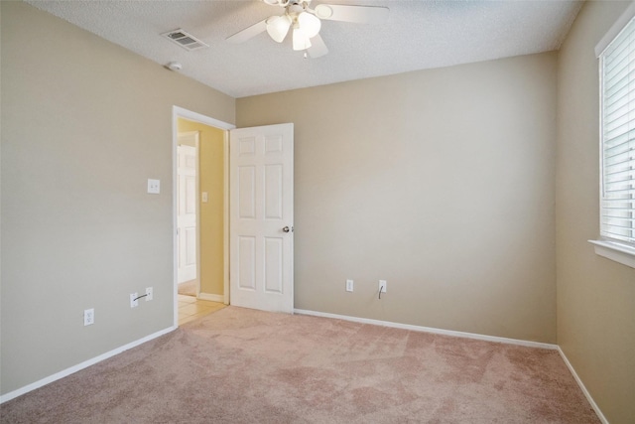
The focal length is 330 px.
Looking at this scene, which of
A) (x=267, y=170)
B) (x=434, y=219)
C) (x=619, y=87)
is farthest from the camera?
(x=267, y=170)

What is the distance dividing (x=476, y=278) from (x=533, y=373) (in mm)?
835

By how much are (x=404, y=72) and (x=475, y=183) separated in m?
1.25

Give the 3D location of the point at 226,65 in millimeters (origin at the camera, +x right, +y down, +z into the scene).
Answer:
(-834, -1350, 3010)

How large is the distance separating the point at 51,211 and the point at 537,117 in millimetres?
3752

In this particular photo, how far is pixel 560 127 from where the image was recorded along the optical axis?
2588 millimetres

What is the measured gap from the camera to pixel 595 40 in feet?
6.15

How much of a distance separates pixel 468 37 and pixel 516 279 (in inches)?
79.1

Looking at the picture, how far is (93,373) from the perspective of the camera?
7.59 feet

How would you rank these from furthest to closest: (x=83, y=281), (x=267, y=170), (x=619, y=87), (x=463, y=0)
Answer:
1. (x=267, y=170)
2. (x=83, y=281)
3. (x=463, y=0)
4. (x=619, y=87)

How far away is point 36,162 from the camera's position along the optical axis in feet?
7.02

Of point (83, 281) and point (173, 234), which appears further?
point (173, 234)

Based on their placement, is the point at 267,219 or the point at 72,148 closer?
the point at 72,148

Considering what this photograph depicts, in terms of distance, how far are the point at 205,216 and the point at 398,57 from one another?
2.89 meters

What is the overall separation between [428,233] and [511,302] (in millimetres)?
891

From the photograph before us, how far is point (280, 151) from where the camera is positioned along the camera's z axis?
142 inches

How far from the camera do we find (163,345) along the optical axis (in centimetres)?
280

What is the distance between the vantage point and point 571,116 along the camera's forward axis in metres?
2.31

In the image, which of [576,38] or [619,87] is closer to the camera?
[619,87]

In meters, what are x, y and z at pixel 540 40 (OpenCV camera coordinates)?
(1.70, -1.31, 2.50)

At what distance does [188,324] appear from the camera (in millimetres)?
3301

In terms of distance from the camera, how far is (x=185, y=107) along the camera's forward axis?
325cm

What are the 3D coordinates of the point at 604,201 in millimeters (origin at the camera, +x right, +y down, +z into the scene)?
(1571, -60, 1791)
